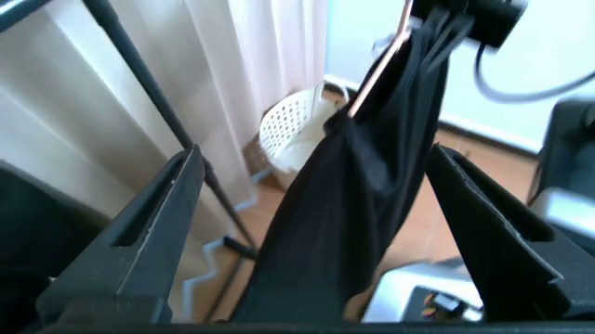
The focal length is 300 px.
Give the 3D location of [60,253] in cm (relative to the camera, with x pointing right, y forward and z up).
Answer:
(-34.9, 44.7, -12.9)

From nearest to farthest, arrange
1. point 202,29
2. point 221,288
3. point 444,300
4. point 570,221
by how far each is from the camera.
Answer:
point 570,221 → point 202,29 → point 444,300 → point 221,288

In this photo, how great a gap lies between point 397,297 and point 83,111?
3.203ft

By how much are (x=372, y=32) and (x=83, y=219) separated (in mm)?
1302

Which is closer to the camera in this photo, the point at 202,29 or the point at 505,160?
the point at 202,29

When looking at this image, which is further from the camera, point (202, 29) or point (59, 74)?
point (202, 29)

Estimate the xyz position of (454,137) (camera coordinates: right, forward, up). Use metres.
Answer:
(0.815, 1.543, 0.152)

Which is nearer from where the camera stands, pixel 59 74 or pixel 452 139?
pixel 59 74

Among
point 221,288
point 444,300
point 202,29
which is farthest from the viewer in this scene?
point 221,288

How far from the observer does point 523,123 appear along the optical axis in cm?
132.2

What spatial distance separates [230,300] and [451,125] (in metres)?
1.326

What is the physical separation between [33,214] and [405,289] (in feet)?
3.175

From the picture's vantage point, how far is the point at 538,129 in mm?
1307

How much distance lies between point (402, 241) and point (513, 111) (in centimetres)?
74.1

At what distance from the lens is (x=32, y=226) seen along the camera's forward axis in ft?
1.343

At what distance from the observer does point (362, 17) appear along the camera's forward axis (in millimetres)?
1306

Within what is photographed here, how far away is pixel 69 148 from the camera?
56.1cm

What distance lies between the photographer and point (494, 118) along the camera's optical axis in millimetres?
1372

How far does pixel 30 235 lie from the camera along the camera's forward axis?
40.2cm

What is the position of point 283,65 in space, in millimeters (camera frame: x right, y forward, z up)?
(-42, 1074, 363)

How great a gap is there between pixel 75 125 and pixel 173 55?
0.840ft

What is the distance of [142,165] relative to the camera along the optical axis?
0.737 m

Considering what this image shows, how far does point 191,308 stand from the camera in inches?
48.74
